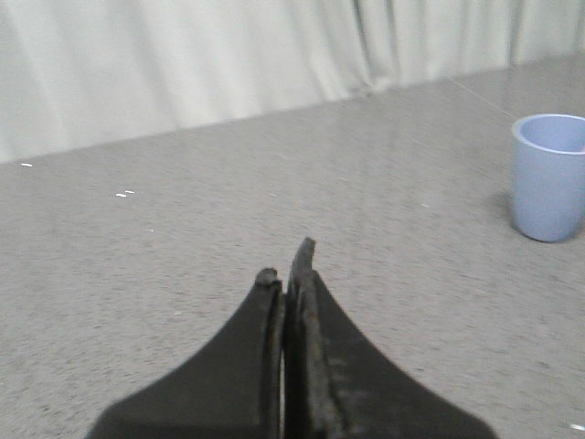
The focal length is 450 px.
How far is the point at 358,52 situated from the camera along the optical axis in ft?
2.49

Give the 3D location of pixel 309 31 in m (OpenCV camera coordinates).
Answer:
(0.026, -0.270, 0.727)

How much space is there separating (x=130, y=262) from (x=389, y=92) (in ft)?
1.75

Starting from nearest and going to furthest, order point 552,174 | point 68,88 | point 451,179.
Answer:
1. point 552,174
2. point 451,179
3. point 68,88

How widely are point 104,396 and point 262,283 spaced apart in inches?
12.30

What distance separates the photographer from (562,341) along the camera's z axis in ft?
1.14

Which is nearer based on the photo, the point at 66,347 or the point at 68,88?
the point at 66,347

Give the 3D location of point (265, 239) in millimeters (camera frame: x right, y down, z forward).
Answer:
(-31, 44, 496)

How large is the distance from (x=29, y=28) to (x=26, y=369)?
48.3 cm

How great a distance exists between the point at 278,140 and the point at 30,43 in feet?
1.25

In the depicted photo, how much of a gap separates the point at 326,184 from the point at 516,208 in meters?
0.22

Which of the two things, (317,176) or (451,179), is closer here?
(451,179)

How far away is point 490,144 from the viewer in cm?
61.4

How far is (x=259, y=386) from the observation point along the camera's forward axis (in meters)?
0.06

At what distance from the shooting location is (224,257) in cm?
47.7

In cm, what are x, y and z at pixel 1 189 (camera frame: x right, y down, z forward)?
(-43.0, -1.4, 66.5)

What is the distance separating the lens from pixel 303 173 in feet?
1.99

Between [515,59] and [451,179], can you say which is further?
[515,59]

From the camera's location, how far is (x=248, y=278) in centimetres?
44.6

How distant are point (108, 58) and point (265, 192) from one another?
0.34m

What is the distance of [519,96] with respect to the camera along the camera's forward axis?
2.385 feet

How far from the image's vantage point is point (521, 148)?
1.327 ft

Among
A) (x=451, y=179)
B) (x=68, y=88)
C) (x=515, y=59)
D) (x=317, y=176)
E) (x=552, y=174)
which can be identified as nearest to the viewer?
(x=552, y=174)
